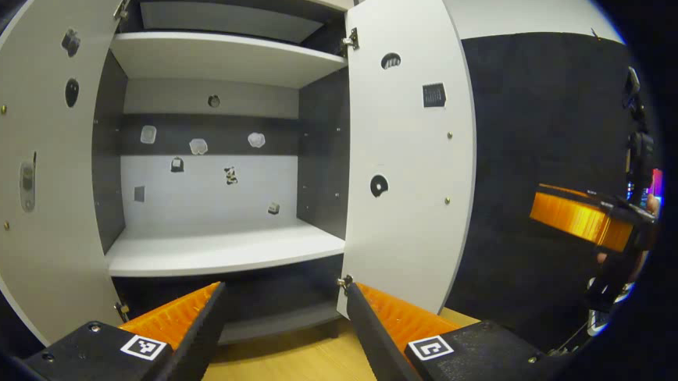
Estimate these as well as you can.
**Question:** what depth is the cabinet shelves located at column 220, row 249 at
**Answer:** 42.8 cm

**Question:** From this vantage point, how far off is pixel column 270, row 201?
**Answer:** 68.2 cm

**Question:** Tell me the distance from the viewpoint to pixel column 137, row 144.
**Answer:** 43.7 cm

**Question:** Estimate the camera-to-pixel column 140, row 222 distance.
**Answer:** 47.2 cm

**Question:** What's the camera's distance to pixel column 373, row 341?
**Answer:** 9.5 cm

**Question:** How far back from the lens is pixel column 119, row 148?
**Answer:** 39.3 cm

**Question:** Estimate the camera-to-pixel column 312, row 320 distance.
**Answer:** 48.2 cm

